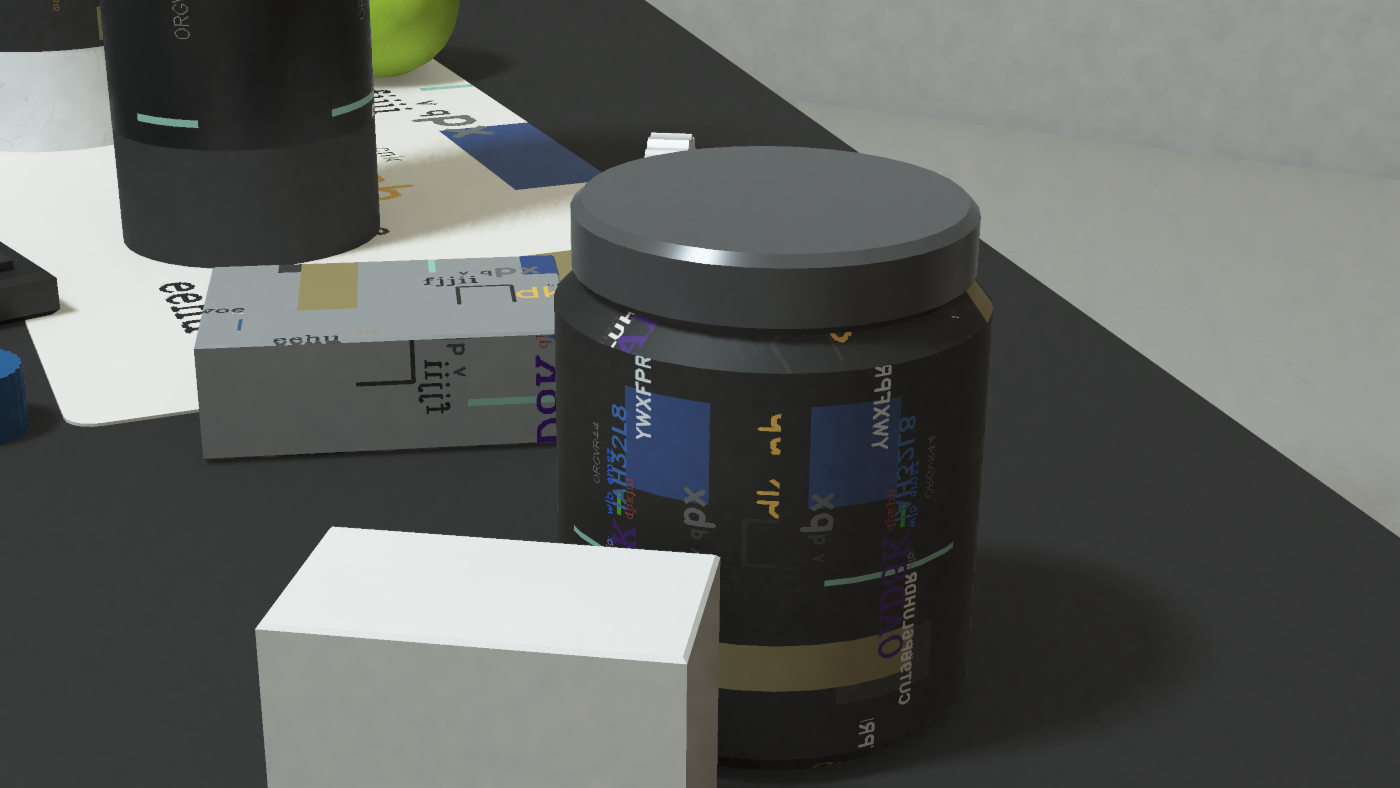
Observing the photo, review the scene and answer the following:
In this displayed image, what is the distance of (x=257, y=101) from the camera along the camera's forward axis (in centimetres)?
64.6

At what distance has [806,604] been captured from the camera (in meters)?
0.366

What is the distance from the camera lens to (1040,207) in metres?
3.799

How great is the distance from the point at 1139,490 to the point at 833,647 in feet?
0.538

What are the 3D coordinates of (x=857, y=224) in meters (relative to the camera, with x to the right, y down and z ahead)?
(0.028, -0.031, 0.363)

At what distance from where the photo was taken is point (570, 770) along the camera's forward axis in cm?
32.5

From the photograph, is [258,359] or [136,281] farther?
[136,281]

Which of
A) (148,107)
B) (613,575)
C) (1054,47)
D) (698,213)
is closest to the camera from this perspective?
(613,575)

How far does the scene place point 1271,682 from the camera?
0.419 m

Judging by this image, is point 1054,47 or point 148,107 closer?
point 148,107

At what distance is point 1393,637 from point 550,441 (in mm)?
215

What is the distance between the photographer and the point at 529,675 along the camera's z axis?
0.320 metres

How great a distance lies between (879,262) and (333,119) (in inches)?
13.99

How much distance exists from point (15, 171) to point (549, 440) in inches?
13.57

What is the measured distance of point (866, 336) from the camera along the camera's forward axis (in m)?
0.355

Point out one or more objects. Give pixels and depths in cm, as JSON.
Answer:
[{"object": "box", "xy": [377, 356], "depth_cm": 51.4}]

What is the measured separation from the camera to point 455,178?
77.0cm

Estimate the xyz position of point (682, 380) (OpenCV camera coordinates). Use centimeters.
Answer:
(-0.3, -0.2, 35.4)
